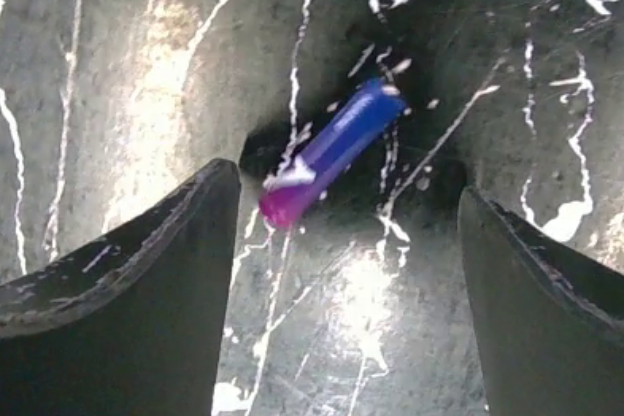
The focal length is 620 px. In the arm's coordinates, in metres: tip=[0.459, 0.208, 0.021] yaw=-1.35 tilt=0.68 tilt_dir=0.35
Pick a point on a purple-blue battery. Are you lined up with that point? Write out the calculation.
Purple-blue battery: at (332, 156)
Going straight down, the gripper lands at: (349, 195)
Error right in the image ≈ -0.003 m
Error up in the image ≈ 0.012 m
Image right, in the arm's axes = (cos(yaw), sin(yaw)) = (cos(-1.35), sin(-1.35)) = (0.219, -0.976)
Image up, in the arm's axes = (-sin(yaw), cos(yaw)) = (0.976, 0.219)
Move = error right × image right + error up × image up = -0.003 × (0.219, -0.976) + 0.012 × (0.976, 0.219) = (0.011, 0.006) m
Goal = tip + move = (0.459, 0.208) + (0.011, 0.006) = (0.470, 0.214) m
Length of the move = √(0.011² + 0.006²) = 0.013 m
Lined up (within 0.02 m)? 0.013 < 0.02, so yes
